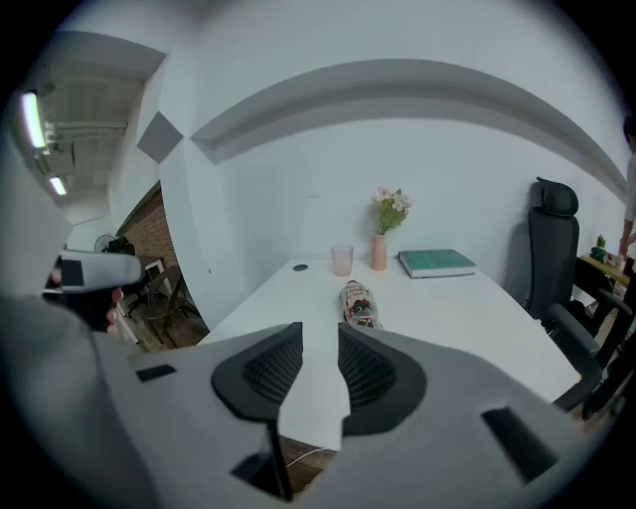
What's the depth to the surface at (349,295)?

About 0.307 metres

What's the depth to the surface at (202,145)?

About 0.610 metres

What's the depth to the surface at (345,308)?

About 0.301 metres

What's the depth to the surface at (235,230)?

About 0.819 metres

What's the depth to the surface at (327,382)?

About 0.197 metres

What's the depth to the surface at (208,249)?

About 0.717 metres

